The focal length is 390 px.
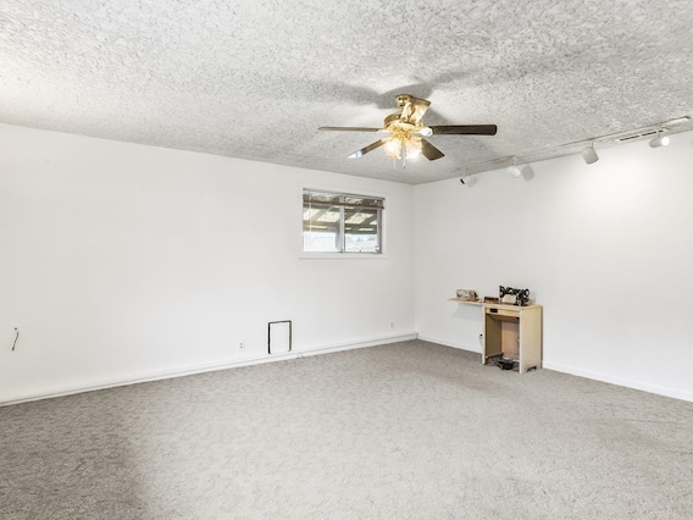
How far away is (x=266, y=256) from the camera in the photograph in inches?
199

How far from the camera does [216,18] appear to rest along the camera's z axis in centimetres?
196

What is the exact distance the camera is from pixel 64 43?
2165 millimetres

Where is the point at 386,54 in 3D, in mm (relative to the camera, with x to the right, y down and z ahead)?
(231, -1214, 2333)

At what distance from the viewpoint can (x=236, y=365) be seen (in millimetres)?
4735

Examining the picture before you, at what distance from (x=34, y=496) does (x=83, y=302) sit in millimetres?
2153

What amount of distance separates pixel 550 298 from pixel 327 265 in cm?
289

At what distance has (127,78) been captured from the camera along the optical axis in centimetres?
263

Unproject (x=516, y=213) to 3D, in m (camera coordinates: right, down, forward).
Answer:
(2.24, -0.62, 5.29)

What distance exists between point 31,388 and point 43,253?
1.27 m

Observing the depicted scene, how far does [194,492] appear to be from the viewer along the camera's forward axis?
7.14 ft

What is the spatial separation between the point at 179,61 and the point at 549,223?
441 cm

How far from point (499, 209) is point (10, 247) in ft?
18.3

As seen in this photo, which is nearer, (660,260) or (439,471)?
(439,471)

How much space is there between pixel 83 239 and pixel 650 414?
545 centimetres

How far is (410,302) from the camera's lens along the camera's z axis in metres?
6.61

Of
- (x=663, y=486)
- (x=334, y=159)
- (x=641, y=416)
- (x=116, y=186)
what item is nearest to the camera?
(x=663, y=486)

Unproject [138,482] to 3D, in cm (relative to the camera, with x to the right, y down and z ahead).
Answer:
(-121, 130, 225)

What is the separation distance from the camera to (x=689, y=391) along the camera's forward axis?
383 cm

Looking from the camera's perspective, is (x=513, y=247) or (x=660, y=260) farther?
(x=513, y=247)

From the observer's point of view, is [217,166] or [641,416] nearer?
[641,416]

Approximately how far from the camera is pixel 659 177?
13.3ft

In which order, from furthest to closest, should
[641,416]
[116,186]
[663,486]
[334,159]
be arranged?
[334,159]
[116,186]
[641,416]
[663,486]
